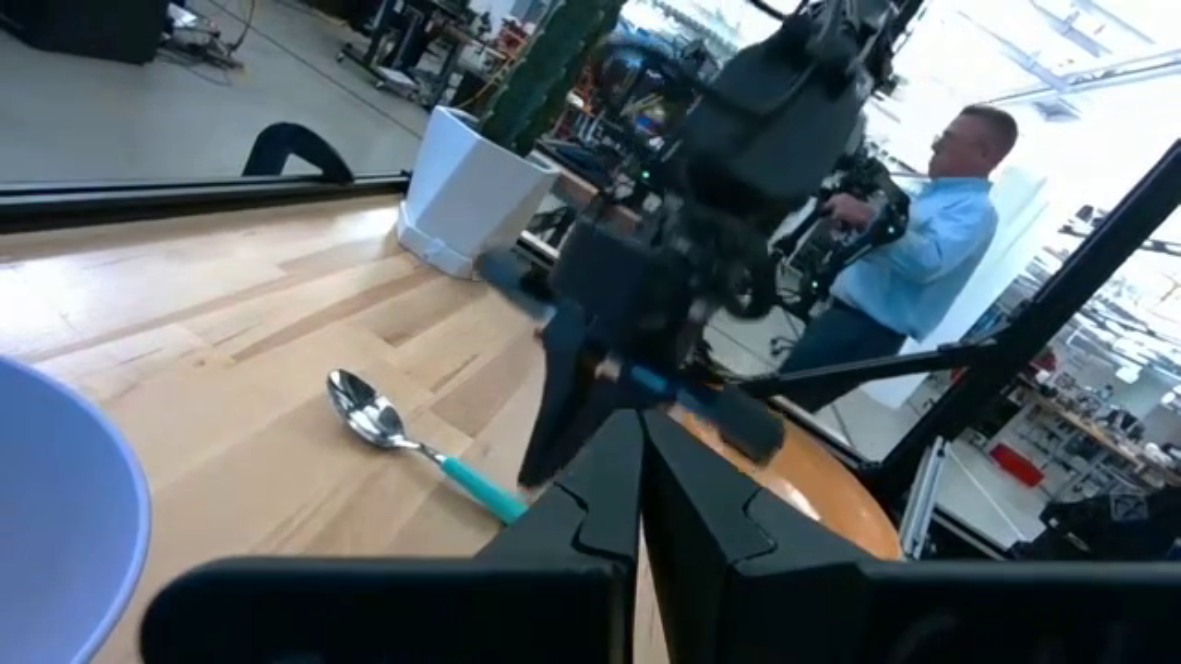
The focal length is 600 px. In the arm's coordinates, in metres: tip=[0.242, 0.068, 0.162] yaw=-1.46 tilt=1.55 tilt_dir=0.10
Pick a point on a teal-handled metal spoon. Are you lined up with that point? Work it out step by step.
Teal-handled metal spoon: pixel (416, 439)
Spot straight below the gripper: below the picture
Gap right in the picture ≈ -0.037 m
Gap up in the picture ≈ 0.236 m
Picture right, in the arm's axes = (cos(yaw), sin(yaw)) = (cos(-1.46), sin(-1.46)) = (0.111, -0.994)
Picture up, in the arm's axes = (-sin(yaw), cos(yaw)) = (0.994, 0.111)
Move = gap right × picture right + gap up × picture up = -0.037 × (0.111, -0.994) + 0.236 × (0.994, 0.111) = (0.230, 0.063) m
New position = tip + move = (0.242, 0.068) + (0.230, 0.063) = (0.472, 0.131) m
Length of the move = √(0.230² + 0.063²) = 0.238 m
Lined up (within 0.02 m)? 0.238 ≥ 0.02, so no
